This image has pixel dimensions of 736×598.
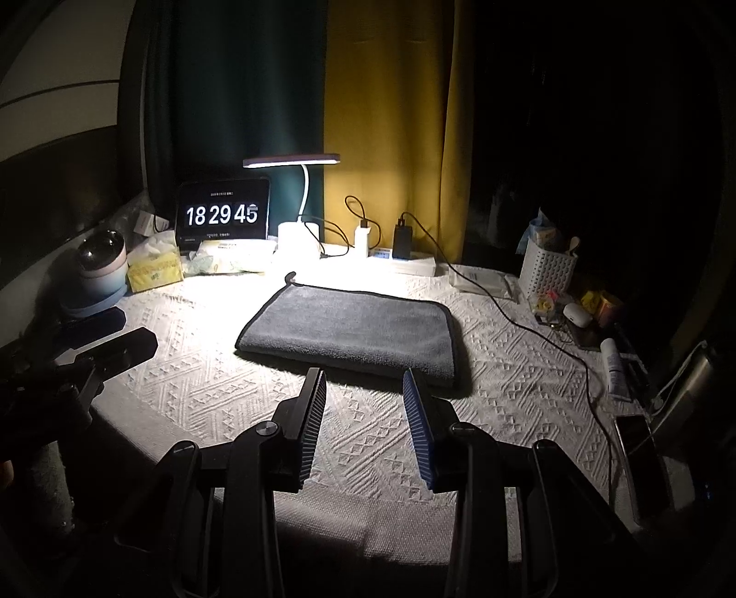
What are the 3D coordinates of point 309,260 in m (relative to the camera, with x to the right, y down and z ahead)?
(-0.122, -0.089, 0.613)

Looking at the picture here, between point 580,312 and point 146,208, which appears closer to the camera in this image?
point 580,312

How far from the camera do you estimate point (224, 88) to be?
1.629ft

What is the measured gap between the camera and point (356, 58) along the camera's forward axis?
1.352 ft

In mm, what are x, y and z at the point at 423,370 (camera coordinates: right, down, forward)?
(70, 84, 328)

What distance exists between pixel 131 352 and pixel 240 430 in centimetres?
18.2

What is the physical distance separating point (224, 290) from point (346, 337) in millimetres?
266

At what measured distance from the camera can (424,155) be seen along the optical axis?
0.513m

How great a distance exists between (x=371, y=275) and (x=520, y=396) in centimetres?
37.0

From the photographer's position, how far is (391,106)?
0.460m

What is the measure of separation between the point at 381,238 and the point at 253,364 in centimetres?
42.1

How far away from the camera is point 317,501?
0.203 m

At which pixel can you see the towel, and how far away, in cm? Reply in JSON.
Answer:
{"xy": [354, 331], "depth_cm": 40.3}

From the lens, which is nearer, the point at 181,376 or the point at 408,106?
the point at 181,376

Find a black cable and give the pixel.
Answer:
[525, 328]

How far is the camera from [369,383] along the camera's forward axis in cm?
33.7

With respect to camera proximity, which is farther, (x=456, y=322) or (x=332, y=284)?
(x=332, y=284)

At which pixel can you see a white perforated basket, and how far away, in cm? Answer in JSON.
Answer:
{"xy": [547, 272], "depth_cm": 48.9}

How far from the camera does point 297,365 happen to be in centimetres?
35.4

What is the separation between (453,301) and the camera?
515mm
